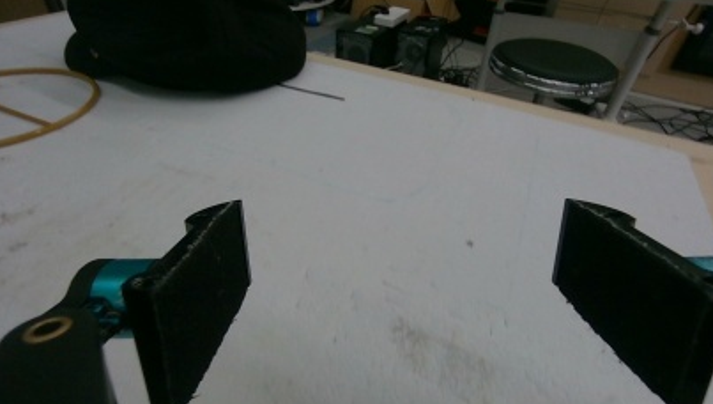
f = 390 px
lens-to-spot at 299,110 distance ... 36 cm
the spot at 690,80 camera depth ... 187 cm
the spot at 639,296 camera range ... 7 cm
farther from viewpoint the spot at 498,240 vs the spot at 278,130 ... The spot at 278,130
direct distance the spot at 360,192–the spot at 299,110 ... 13 cm
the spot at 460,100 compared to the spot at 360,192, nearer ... The spot at 360,192
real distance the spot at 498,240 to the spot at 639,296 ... 17 cm
